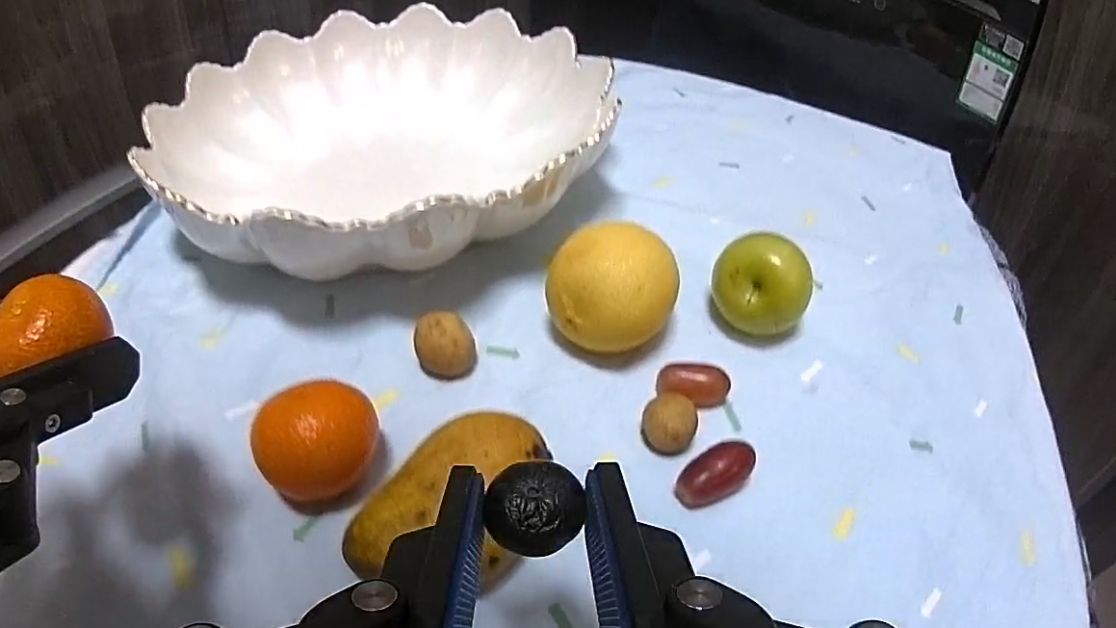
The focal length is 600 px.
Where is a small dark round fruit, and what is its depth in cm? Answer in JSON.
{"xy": [536, 504], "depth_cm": 11.5}
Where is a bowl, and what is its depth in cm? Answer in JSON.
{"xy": [360, 143], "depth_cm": 38.0}
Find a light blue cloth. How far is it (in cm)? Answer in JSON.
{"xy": [906, 495], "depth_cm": 20.0}
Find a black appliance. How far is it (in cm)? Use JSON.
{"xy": [873, 4], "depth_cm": 41.6}
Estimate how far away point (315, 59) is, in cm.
38.8
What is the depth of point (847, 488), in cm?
20.6
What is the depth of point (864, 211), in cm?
34.5
